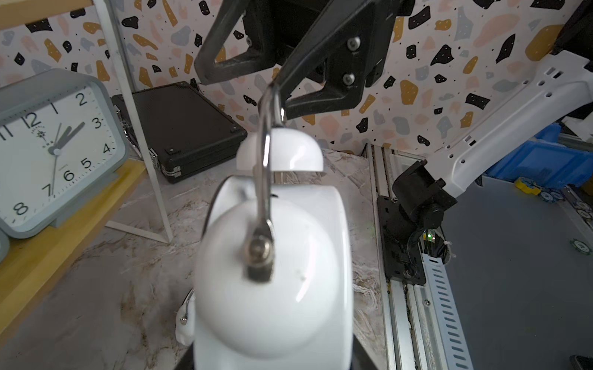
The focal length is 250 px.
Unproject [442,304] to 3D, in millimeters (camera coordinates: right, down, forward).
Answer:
(246, 193, 434)

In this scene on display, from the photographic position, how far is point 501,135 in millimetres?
377

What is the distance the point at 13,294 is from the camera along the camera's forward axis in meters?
0.179

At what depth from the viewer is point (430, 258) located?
50.0 centimetres

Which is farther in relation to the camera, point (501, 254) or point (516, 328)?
point (501, 254)

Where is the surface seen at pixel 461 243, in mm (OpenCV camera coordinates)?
(342, 116, 545)

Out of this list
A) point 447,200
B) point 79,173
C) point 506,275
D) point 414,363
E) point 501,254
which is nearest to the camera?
point 79,173

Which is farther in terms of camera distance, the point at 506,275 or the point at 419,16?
the point at 419,16

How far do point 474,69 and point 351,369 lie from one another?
0.725 m

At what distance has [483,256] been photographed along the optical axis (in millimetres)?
531

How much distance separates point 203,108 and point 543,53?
753mm

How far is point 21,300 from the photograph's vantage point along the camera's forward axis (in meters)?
0.178

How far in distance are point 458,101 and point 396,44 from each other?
0.210 meters

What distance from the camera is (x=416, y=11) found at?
560mm

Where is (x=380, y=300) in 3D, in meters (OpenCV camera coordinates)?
(0.139, 0.184, 0.421)

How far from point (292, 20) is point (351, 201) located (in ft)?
1.424

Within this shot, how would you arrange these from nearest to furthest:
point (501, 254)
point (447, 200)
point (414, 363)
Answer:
point (414, 363)
point (447, 200)
point (501, 254)

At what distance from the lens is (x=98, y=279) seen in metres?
0.346

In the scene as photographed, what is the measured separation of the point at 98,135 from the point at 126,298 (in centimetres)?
22.2

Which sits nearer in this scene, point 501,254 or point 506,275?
point 506,275

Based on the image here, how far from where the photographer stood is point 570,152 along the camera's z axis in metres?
0.691

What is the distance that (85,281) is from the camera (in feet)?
1.117
